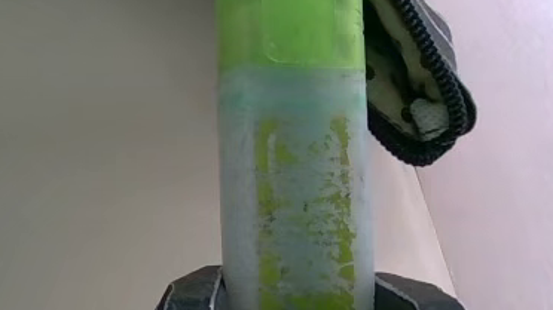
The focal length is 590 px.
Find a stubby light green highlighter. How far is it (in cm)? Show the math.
Pixel: (293, 109)
Opposite edges: (223, 221), (368, 215)
Size in the image = sqrt((368 - 223)**2 + (221 - 215)**2) = 145 px
Physical size ~ 2.2 cm
Distance = focal length * physical size / size in the image = 590 * 2.2 / 145 = 9.0 cm
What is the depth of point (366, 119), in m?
0.092
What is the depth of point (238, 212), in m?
0.088
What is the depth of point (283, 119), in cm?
8.9
